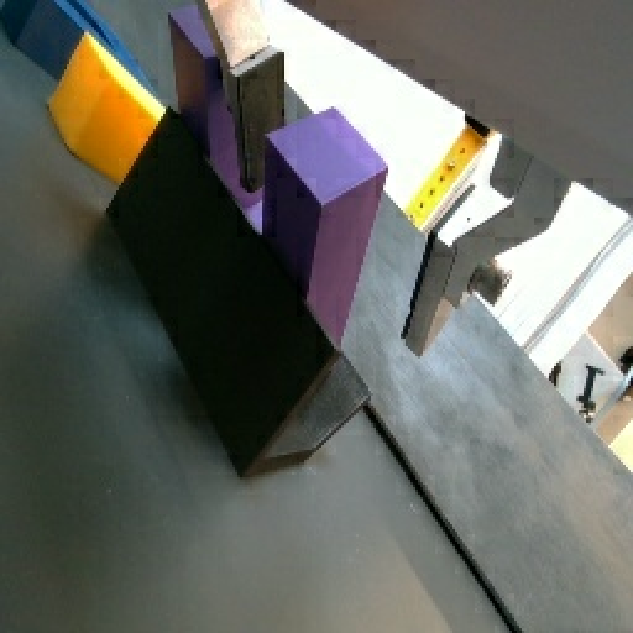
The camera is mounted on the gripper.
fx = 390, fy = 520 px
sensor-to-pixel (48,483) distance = 8.0 centimetres
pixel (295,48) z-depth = 66.5 centimetres
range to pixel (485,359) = 41.3 centimetres
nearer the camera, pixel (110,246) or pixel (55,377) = pixel (55,377)
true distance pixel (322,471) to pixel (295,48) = 62.1 centimetres
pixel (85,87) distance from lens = 19.2 centimetres
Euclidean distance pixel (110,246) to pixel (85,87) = 7.3 centimetres
